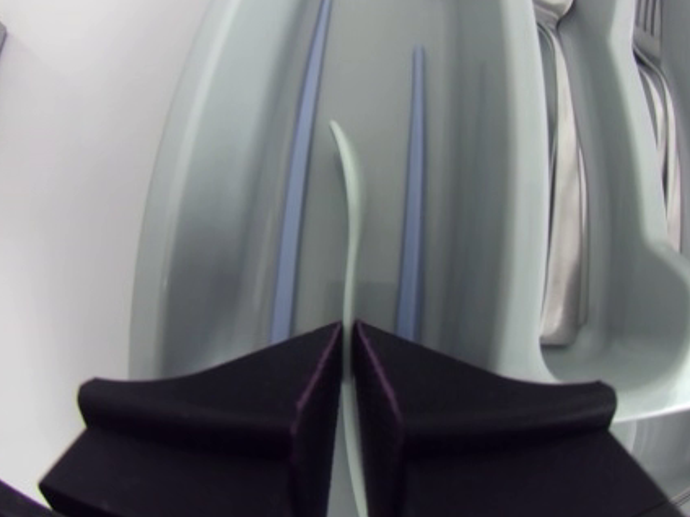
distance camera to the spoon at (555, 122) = 0.117m
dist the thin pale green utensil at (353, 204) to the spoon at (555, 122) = 0.084m
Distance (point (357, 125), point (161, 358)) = 0.102m
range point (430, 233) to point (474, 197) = 0.026m
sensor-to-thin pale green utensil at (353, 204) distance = 0.122m
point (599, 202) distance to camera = 0.117m
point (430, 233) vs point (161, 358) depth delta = 0.043m
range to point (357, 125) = 0.131m
